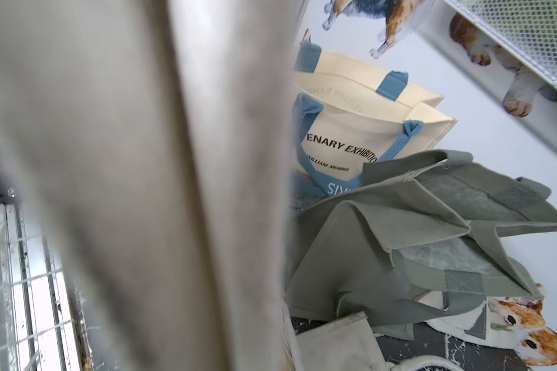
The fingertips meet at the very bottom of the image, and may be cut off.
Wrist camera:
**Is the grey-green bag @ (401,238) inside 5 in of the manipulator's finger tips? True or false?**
False

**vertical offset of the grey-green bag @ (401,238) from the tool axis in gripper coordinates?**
Down: 2.0 in

